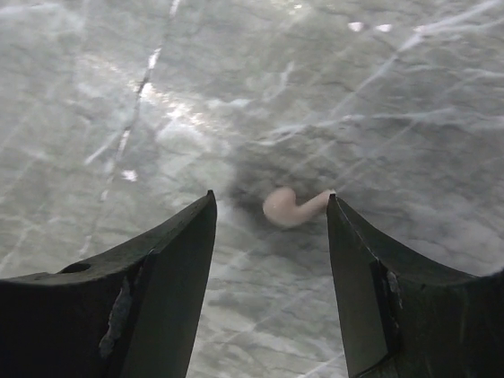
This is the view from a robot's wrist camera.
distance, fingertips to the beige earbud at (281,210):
1.3 centimetres
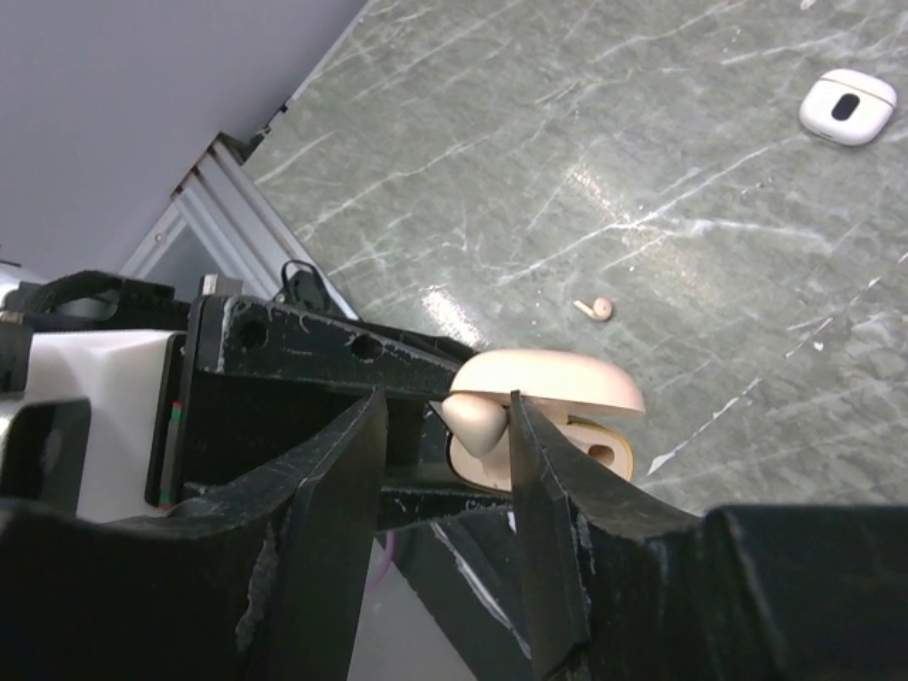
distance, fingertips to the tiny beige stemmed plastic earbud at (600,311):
31.8 centimetres
